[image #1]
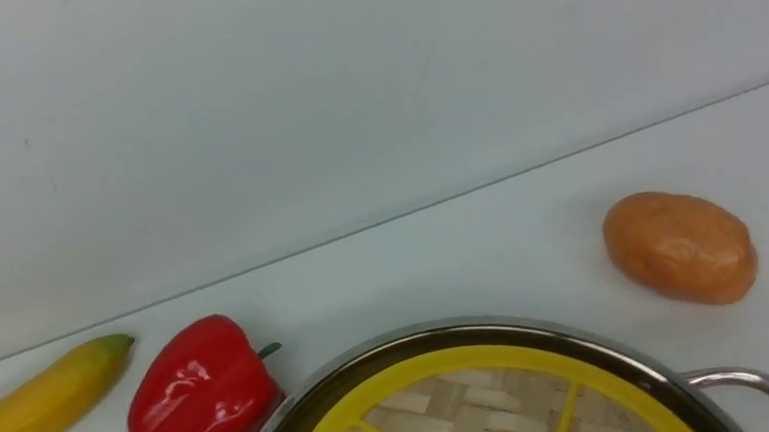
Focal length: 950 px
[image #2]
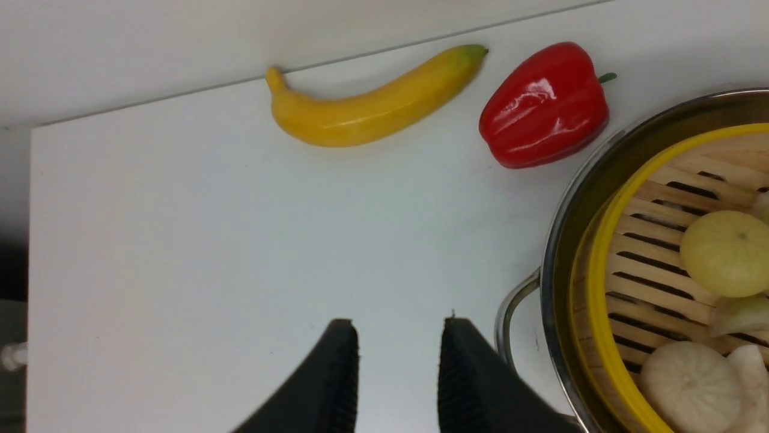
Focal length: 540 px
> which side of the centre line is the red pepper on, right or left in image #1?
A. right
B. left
B
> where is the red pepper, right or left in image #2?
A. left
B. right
B
